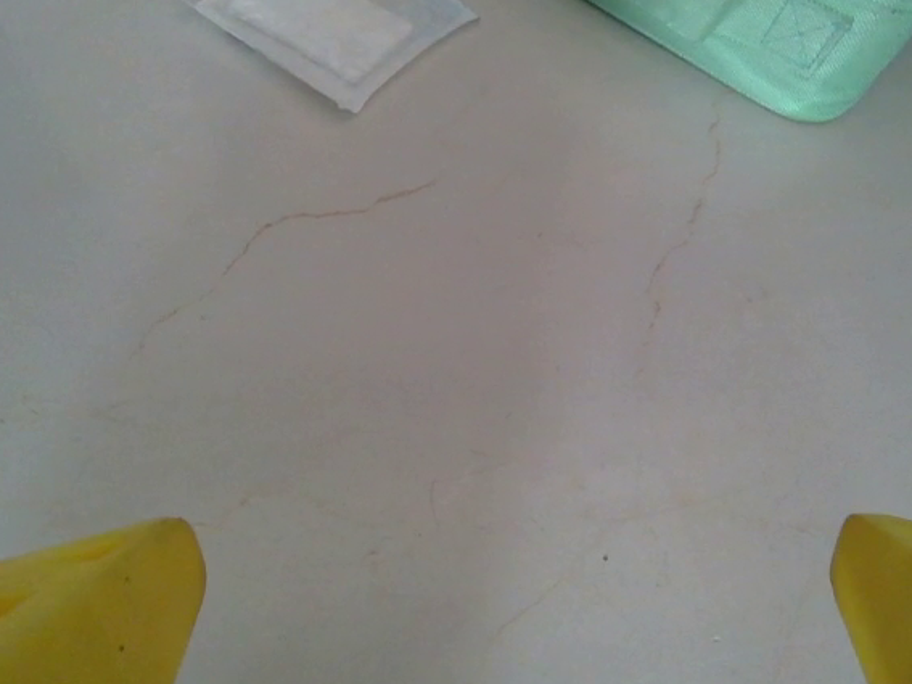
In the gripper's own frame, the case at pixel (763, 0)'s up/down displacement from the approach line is 7.7 cm up.
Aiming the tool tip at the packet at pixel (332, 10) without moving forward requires 8.7 cm left and 7.3 cm up.
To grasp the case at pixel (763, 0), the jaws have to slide right.
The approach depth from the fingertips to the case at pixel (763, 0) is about 25.6 cm.
